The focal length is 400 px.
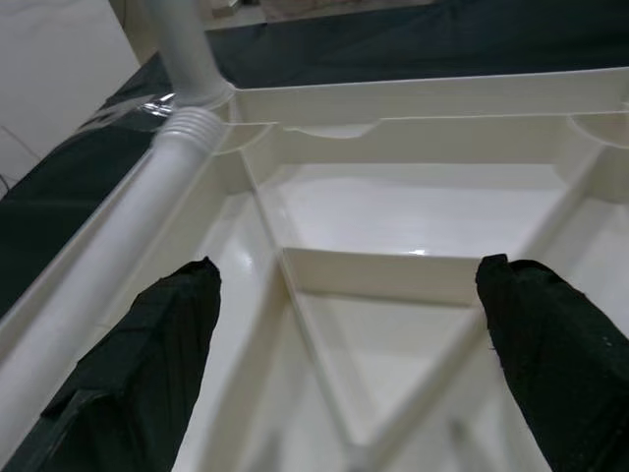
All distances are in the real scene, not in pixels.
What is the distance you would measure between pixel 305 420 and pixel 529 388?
0.346 feet

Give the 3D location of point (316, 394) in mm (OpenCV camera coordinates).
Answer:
(0, 68, 168)

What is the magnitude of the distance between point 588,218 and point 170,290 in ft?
0.691

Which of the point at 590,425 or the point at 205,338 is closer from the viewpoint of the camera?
the point at 590,425

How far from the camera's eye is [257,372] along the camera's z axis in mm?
182

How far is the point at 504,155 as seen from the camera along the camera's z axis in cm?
25.0

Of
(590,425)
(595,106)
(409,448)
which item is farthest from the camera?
(595,106)

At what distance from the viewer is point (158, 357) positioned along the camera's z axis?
67 mm

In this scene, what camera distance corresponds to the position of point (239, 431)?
0.538ft

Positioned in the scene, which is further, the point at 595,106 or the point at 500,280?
the point at 595,106

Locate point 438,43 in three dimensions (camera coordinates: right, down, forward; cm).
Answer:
(13.3, -20.6, 42.6)

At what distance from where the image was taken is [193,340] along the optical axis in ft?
0.273

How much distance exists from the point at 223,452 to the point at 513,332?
12.7 cm

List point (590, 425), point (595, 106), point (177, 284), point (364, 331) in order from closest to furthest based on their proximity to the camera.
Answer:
point (590, 425)
point (177, 284)
point (364, 331)
point (595, 106)

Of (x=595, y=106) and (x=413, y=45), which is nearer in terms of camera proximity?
(x=595, y=106)

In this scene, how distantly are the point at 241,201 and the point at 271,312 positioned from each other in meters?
0.095

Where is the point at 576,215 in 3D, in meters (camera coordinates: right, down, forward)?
(0.137, -0.009, 0.207)

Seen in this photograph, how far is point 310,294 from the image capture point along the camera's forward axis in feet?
0.682

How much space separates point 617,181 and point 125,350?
9.68 inches

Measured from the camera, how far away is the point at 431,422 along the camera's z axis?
0.145 m

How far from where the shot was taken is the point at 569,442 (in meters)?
0.068

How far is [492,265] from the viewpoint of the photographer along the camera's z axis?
9.7 centimetres
